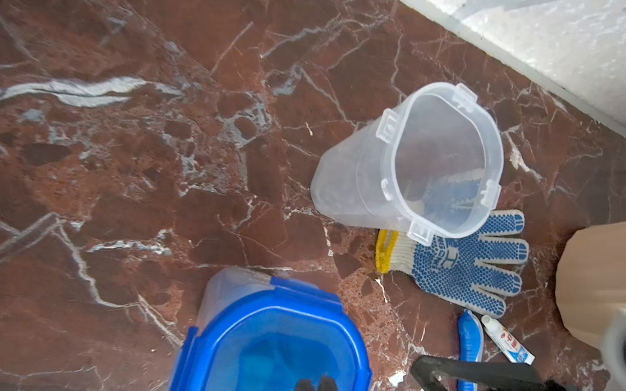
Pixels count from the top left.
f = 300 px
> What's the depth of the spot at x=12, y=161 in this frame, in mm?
214mm
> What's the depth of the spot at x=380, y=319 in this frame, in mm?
307mm
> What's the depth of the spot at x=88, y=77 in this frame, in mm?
235mm
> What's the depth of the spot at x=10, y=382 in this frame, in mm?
202mm
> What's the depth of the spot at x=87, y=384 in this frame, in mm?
216mm
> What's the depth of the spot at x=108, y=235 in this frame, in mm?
230mm
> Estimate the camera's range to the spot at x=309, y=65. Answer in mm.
299mm
